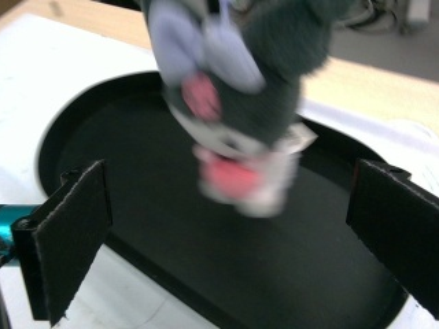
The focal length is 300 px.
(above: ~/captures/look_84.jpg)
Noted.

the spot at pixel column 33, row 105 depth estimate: 33 cm.
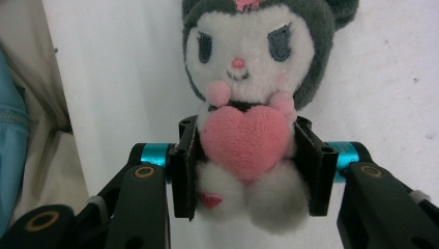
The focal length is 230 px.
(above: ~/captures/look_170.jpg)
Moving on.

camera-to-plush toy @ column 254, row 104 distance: 8 cm.
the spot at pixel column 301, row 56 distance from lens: 8 cm.
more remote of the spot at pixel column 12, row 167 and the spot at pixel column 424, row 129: The spot at pixel column 12, row 167.
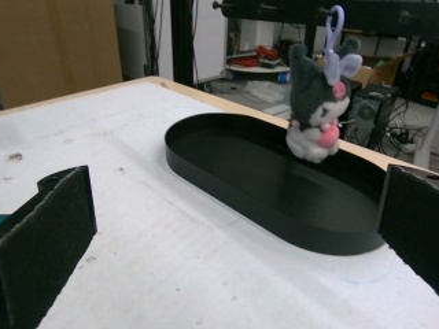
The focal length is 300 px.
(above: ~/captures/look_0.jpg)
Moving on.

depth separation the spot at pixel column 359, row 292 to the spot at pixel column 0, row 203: 7 cm.
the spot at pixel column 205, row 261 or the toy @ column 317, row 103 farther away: The toy @ column 317, row 103.
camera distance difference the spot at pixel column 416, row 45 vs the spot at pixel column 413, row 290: 186 cm.
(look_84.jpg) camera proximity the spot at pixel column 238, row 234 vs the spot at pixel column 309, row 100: The spot at pixel column 238, row 234.
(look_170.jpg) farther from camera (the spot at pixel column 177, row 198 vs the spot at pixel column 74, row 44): The spot at pixel column 74, row 44.
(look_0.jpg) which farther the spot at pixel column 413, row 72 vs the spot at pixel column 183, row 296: The spot at pixel column 413, row 72.
